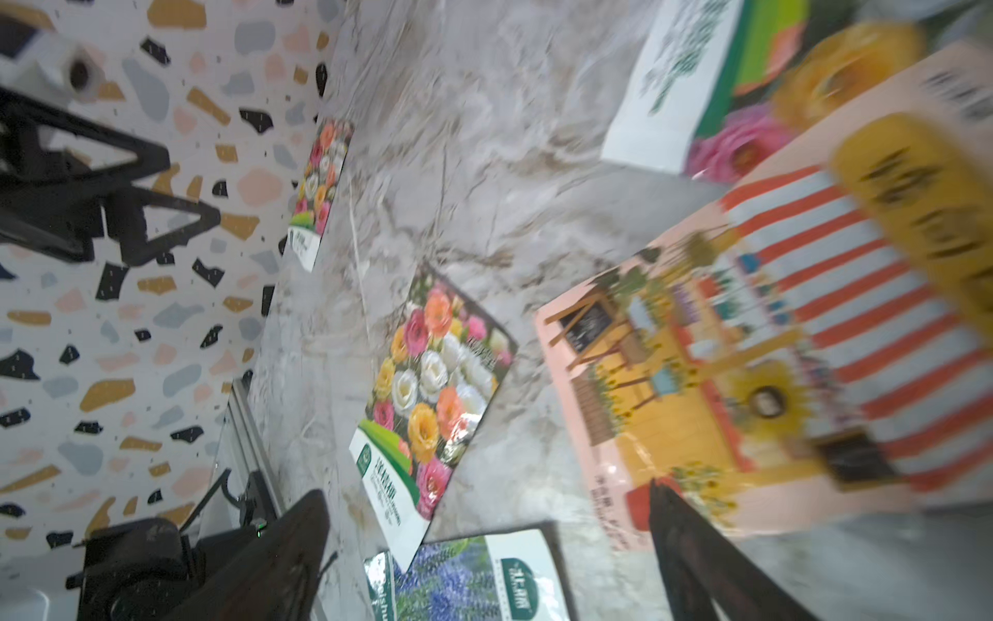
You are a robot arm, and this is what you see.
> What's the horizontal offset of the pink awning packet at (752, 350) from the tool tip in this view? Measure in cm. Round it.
10 right
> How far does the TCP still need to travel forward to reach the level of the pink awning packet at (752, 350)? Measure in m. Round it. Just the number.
0.05
